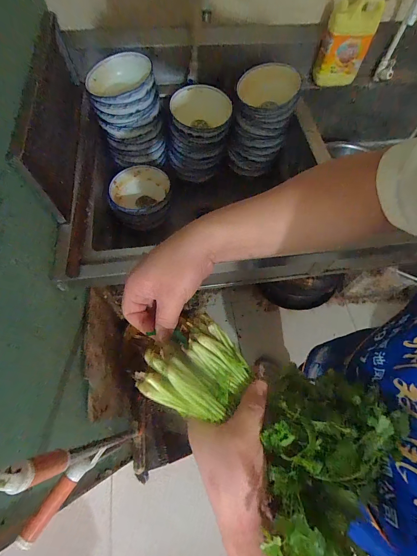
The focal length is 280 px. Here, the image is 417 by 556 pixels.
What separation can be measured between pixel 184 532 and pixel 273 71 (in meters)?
1.650

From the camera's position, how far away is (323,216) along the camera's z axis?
33.0 cm

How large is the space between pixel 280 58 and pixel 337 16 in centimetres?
19.5

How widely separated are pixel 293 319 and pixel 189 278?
47.10 inches

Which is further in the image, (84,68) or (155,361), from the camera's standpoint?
(84,68)

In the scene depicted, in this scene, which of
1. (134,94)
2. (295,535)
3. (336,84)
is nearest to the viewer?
(295,535)

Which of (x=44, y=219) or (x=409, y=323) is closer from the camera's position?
(x=409, y=323)

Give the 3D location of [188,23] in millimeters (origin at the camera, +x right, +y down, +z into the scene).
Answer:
(-64, -804, 854)

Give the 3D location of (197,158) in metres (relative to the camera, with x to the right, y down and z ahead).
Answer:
(-0.039, -0.426, 0.975)

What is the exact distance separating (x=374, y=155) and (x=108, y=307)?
82.4cm

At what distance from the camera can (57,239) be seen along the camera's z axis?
67.8cm

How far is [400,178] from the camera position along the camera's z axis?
275mm

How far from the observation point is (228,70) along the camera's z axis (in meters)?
0.962

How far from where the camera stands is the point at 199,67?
3.124 feet

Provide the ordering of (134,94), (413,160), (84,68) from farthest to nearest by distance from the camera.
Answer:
(84,68), (134,94), (413,160)

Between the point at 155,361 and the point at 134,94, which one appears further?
the point at 134,94

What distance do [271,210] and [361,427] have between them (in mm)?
235

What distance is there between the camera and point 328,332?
53.65 inches

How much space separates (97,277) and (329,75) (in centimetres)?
101.5

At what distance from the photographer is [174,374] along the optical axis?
26.3 cm

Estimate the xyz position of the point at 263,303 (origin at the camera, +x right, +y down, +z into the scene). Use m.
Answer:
(0.266, 0.122, 1.365)

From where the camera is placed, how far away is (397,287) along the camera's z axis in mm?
1301

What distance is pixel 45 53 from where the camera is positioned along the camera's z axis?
2.761 feet
